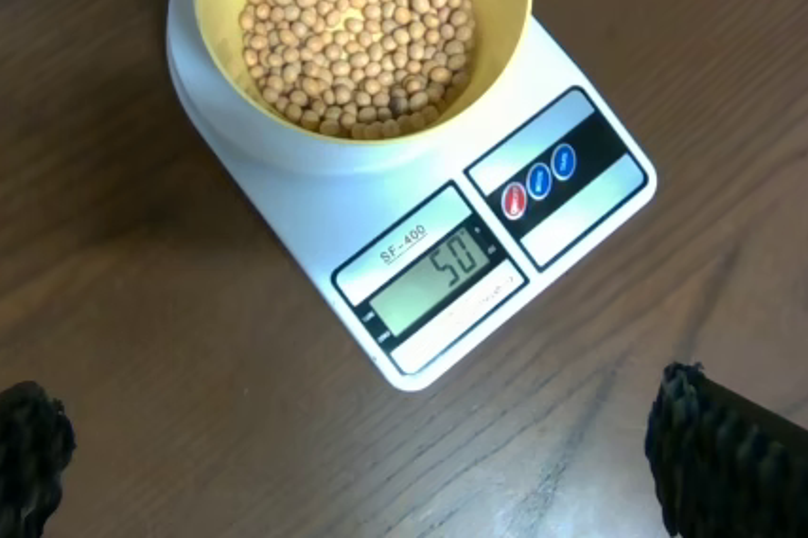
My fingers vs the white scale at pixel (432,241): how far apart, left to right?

3.1cm to the right

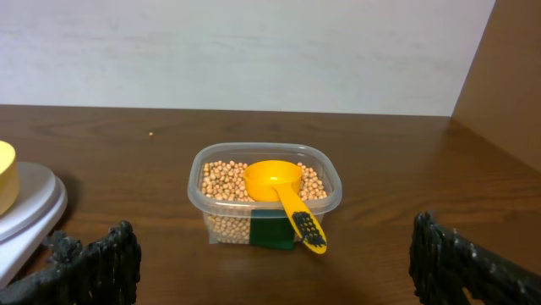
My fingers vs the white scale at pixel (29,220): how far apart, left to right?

23.9cm to the left

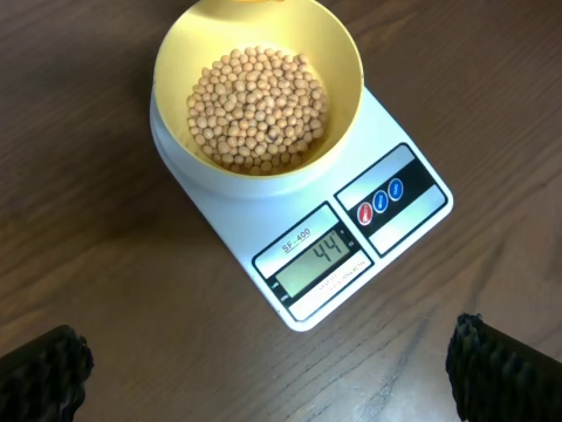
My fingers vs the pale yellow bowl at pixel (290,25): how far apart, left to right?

1.4cm to the right

